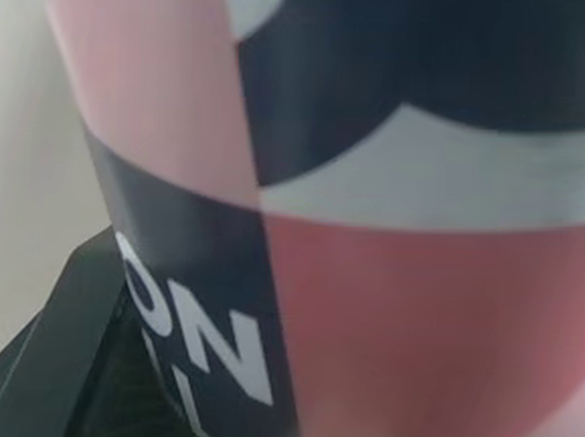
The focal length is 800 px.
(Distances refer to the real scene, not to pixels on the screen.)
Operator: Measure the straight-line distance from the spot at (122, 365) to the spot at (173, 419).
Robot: Roughly 8 mm
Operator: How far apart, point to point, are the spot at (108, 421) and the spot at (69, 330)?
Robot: Roughly 8 mm
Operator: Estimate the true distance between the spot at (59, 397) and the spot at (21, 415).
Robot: Roughly 3 mm
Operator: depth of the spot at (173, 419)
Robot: Roughly 70 mm
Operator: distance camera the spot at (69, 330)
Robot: Roughly 67 mm
